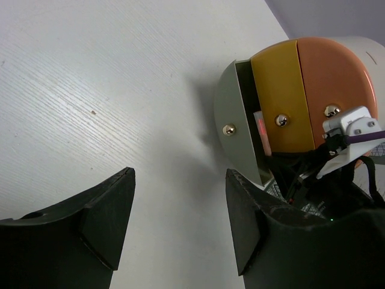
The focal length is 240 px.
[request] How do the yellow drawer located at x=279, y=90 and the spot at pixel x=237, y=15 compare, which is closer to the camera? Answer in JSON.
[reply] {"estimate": "yellow drawer located at x=279, y=90"}
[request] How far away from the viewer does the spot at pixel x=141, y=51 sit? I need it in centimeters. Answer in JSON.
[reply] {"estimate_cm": 39}
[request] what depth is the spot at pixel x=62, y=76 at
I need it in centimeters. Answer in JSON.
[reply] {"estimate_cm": 32}
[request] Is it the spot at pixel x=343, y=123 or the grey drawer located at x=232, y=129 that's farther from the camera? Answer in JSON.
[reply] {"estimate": "grey drawer located at x=232, y=129"}
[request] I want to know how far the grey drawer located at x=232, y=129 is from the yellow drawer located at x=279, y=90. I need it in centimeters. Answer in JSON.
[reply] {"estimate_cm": 10}
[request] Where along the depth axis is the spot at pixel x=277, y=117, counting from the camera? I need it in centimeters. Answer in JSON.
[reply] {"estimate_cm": 38}
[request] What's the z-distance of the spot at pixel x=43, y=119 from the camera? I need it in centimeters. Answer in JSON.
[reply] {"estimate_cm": 30}
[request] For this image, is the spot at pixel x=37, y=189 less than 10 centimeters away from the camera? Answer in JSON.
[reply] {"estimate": false}
